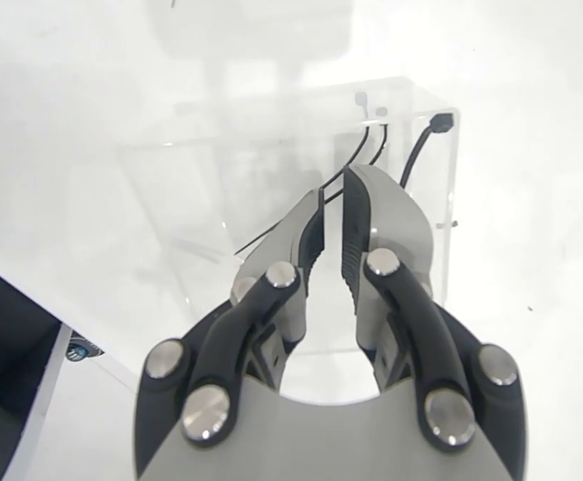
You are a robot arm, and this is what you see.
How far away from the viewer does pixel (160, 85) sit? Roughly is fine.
Close to 12 centimeters.
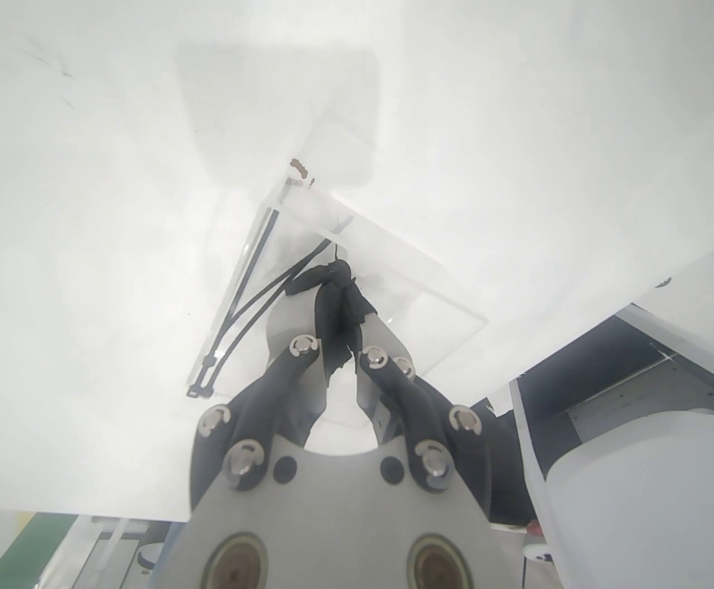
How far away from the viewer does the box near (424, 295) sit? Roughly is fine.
Close to 14 centimeters.
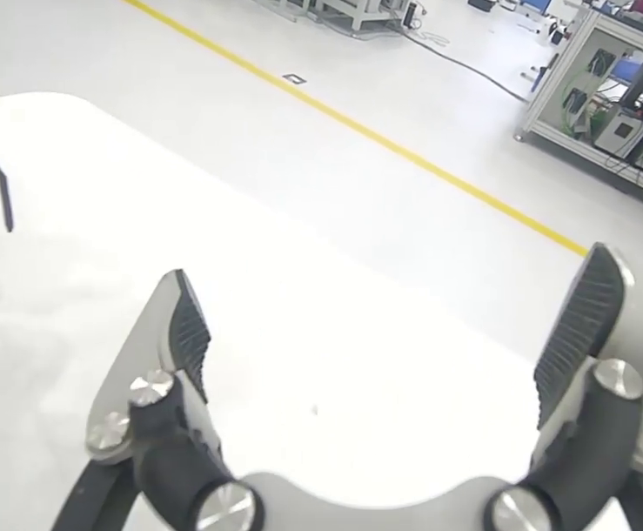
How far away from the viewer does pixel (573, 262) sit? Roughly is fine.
Close to 182 centimeters.
